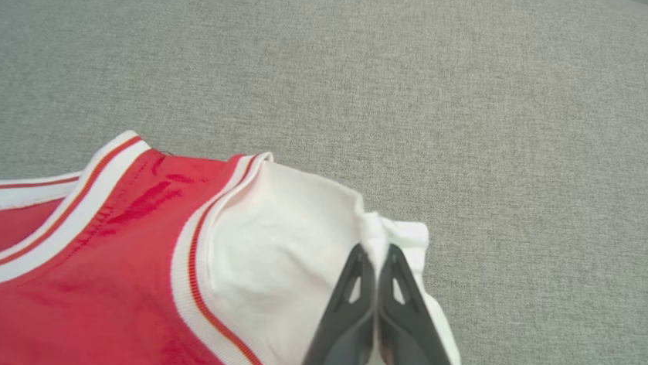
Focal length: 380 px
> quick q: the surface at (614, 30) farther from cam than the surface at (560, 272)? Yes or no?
yes
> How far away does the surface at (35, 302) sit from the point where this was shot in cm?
16.4
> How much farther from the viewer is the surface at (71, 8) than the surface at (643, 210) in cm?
8.6
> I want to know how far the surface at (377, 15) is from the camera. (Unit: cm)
27.5
